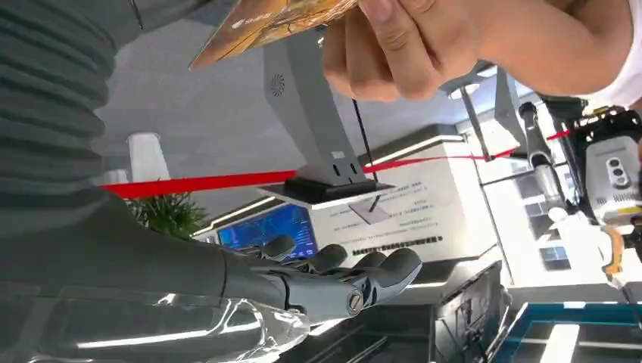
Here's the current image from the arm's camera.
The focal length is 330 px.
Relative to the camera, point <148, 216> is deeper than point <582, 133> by 3.7 ft.
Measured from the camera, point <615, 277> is 4.7 ft away.
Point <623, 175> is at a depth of 4.6 ft.
